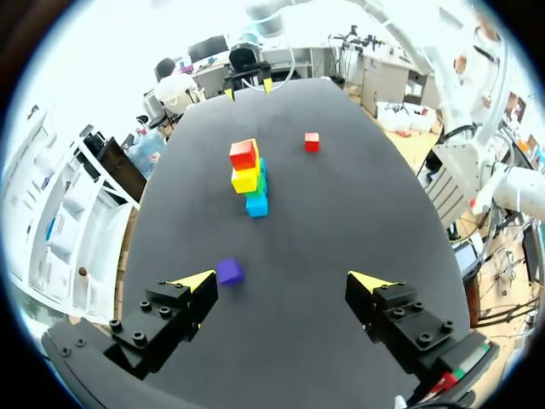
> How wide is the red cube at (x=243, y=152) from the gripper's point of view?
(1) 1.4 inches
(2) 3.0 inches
(1) 1.4 inches
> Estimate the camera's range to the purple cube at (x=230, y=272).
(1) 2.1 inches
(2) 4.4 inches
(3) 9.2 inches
(3) 9.2 inches
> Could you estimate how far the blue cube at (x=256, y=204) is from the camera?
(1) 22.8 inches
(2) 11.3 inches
(2) 11.3 inches
